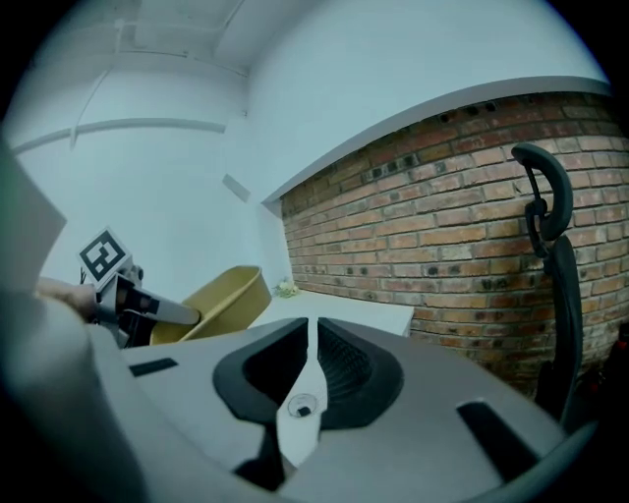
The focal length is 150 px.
Estimate the distance that separates point column 409, row 127 and the container located at column 217, row 301. In mm, please. Number only.
Answer:
782
Where along the depth axis is point column 180, row 308, counting from the camera (mm)? Number only.
Answer:
157
For my depth test, please say which of point column 228, row 169 and the container located at column 217, row 301 is the farther object.
Answer:
point column 228, row 169
Determine whether point column 409, row 127 or point column 201, row 257 is closer to the camera.
Answer:
point column 409, row 127
Quick one: depth of point column 205, row 155 (mm)? Number only.
Answer:
842
